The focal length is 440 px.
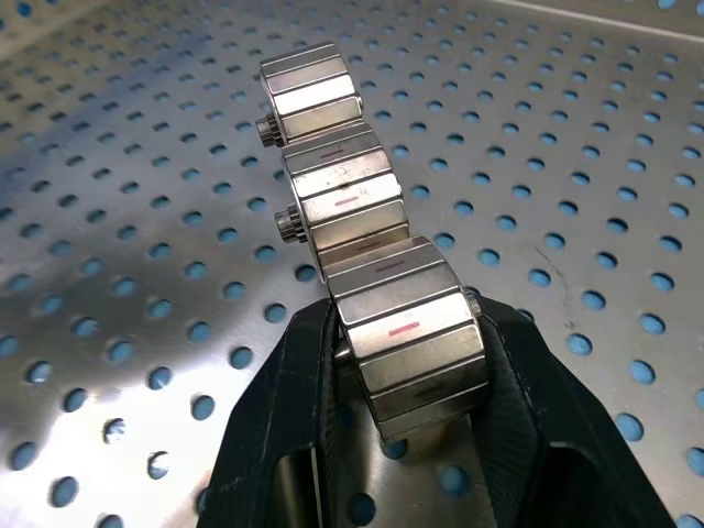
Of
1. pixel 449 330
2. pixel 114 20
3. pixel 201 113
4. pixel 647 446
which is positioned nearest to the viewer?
pixel 449 330

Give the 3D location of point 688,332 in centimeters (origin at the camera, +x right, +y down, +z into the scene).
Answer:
(8.8, 1.7, 11.3)

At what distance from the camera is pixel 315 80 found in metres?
0.112

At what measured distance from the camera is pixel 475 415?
8.7 centimetres

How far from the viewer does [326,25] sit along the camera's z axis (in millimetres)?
218

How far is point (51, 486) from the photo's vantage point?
3.89 inches

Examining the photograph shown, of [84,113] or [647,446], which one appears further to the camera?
[84,113]

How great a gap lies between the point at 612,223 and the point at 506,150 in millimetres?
43

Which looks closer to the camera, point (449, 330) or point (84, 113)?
point (449, 330)

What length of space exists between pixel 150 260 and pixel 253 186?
0.042 metres

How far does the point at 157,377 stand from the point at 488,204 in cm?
11.1

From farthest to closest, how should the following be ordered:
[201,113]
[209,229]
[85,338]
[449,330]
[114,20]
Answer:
[114,20] → [201,113] → [209,229] → [85,338] → [449,330]

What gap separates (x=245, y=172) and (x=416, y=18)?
0.427ft

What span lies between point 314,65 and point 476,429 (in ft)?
0.313

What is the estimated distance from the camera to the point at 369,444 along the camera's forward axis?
0.101m

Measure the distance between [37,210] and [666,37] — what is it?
26.8cm

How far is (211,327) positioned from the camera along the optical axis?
0.121 m

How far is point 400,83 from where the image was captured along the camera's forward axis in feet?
0.605

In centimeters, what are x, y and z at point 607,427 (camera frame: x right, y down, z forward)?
(3.6, 2.3, 6.1)

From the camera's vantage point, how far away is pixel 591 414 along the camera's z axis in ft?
0.203

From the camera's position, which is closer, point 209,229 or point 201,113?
point 209,229

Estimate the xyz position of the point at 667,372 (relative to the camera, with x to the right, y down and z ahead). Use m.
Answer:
(0.078, 0.026, 0.107)

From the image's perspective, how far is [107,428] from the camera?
106 mm
